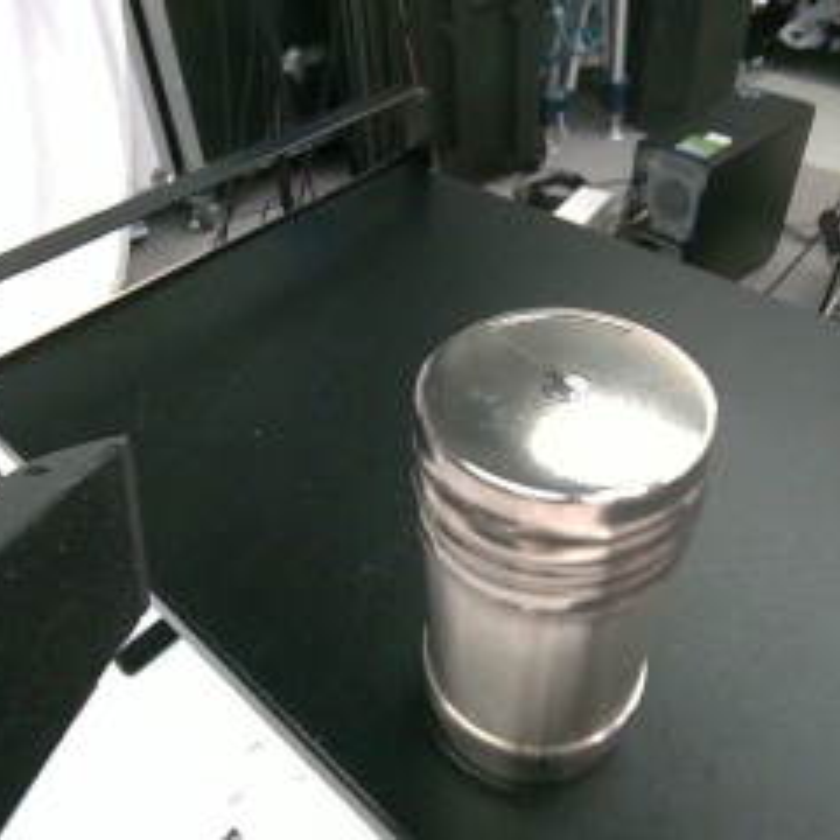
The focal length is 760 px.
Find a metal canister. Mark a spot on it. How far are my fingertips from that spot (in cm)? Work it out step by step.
Where the fingertips would meet: pixel (496, 463), depth ≈ 11.2 cm
Metal canister: pixel (565, 397), depth ≈ 10.1 cm
Ahead = object depth − fingertip depth = 10.1 − 11.2 = -1.1 cm
Right of the fingertips ≈ 0.8 cm
Down from the fingertips ≈ -0.9 cm
Total distance = √(ahead² + right² + down²) = √((-1.1)² + 0.8² + (-0.9)²) = 1.6 cm
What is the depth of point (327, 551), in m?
0.184
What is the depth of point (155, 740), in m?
0.301
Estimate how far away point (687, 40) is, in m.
2.052
